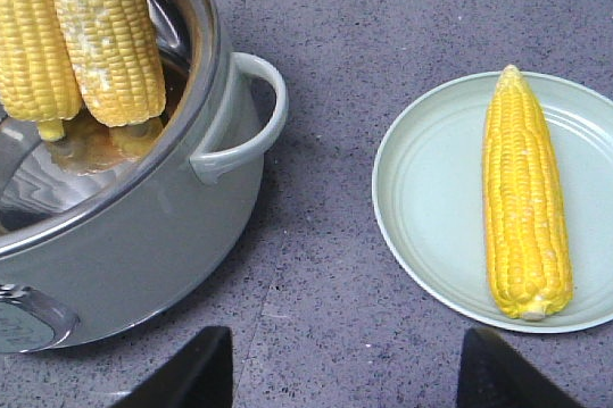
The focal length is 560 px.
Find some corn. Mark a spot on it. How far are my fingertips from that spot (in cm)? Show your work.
Where the fingertips would meet: pixel (353, 367), depth ≈ 12.0 cm
Corn: pixel (528, 257), depth ≈ 32.1 cm
Forward = object depth - fingertip depth = 32.1 - 12.0 = 20.1 cm
Right of the fingertips ≈ 9.9 cm
Down from the fingertips ≈ -1.3 cm
Distance = √(forward² + right² + down²) = √(20.1² + 9.9² + (-1.3)²) = 22.4 cm
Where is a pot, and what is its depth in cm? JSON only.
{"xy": [96, 248], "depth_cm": 26.4}
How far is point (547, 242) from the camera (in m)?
0.324
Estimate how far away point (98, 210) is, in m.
0.252
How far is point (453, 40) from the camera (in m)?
0.474
